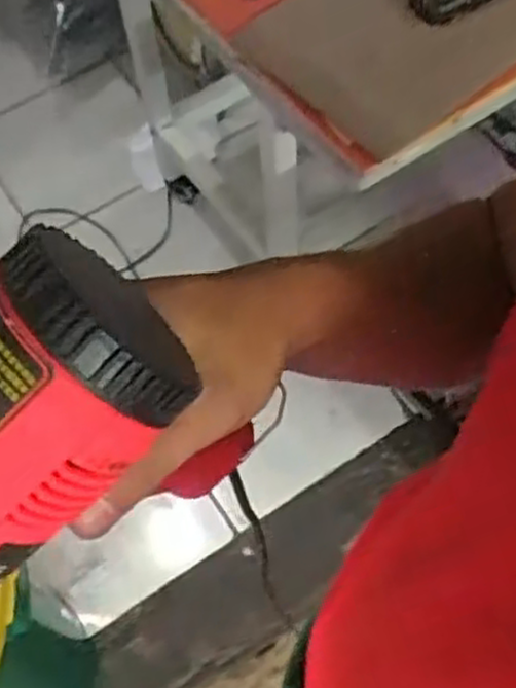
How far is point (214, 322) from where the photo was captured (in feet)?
0.953

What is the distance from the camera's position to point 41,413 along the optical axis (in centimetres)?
21.0

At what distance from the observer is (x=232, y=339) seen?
0.291 m

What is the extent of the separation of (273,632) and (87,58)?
1530 millimetres

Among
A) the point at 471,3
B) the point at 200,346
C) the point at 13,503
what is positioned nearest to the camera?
the point at 13,503

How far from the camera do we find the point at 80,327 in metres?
0.206

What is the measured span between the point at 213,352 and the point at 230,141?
1.714 m

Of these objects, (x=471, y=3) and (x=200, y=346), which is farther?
(x=471, y=3)

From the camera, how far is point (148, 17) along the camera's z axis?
1.535 metres

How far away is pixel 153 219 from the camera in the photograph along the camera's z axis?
1.824 meters

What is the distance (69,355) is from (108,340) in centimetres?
1.1

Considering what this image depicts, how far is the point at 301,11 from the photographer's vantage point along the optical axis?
92.3 cm

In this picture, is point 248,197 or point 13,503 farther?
point 248,197

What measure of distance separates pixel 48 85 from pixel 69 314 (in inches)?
78.54

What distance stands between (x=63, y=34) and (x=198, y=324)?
210.3 cm

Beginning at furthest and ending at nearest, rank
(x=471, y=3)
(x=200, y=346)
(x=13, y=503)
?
(x=471, y=3)
(x=200, y=346)
(x=13, y=503)

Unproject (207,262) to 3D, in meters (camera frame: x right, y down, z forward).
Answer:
(-0.124, -0.196, 1.935)

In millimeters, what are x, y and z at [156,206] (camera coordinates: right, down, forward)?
(-233, -314, 1830)

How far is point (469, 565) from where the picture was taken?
31.5 centimetres

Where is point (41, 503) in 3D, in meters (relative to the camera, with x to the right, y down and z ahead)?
(-0.061, 0.045, 0.222)

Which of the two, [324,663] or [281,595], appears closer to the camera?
[324,663]

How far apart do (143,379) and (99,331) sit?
0.061 feet

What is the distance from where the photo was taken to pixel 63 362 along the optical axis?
206 millimetres
